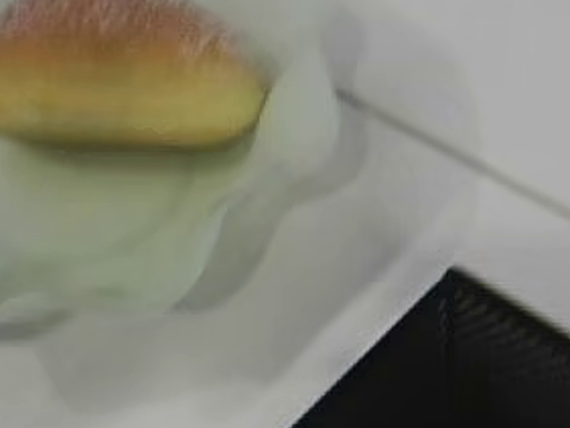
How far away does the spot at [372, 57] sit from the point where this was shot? 41.1 centimeters.
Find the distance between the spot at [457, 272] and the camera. 20.9 centimeters.
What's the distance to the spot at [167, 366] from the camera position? 32.9 centimeters.
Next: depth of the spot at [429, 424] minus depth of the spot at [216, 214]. -5.7 centimeters.
